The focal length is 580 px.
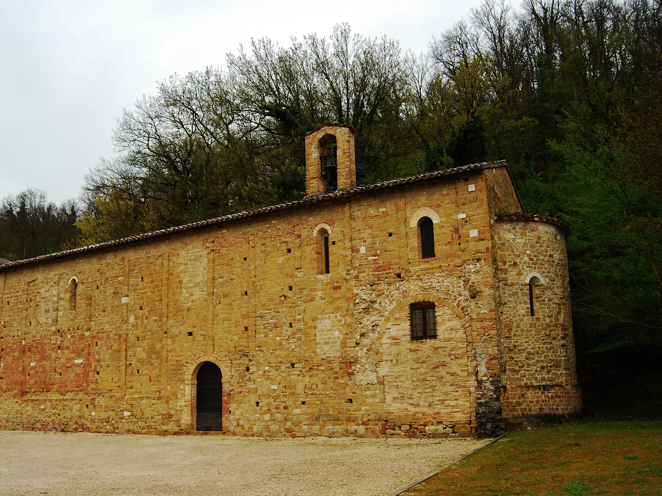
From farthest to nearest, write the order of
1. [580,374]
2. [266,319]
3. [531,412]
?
[580,374] > [266,319] > [531,412]

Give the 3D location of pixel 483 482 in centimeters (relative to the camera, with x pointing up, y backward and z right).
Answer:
(-325, -797, 212)

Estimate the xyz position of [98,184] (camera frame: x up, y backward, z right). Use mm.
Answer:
(3666, -33385, -13369)

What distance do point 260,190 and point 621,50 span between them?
726 inches

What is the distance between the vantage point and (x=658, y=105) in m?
13.9

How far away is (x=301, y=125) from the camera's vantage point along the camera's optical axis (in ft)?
91.5

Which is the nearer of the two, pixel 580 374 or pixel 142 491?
pixel 142 491

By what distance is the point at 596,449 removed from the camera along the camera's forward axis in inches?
385

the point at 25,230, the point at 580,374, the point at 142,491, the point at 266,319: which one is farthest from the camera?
the point at 25,230

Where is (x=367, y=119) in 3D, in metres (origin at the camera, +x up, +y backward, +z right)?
(6.42, -28.82, 1.84)

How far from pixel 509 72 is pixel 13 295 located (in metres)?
26.9

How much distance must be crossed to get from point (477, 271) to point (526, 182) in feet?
43.1

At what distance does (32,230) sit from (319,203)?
3698 cm

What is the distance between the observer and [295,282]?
15.8 meters

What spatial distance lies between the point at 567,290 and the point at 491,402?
411cm

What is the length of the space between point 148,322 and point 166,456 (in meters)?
6.60

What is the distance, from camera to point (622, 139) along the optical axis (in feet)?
63.3

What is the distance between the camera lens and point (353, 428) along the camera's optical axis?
14079mm

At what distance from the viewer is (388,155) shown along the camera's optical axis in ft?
89.8

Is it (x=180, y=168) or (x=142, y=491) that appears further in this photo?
(x=180, y=168)

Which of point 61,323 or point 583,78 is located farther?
point 583,78

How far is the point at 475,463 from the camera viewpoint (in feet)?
30.5

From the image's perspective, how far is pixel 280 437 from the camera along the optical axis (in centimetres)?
1499
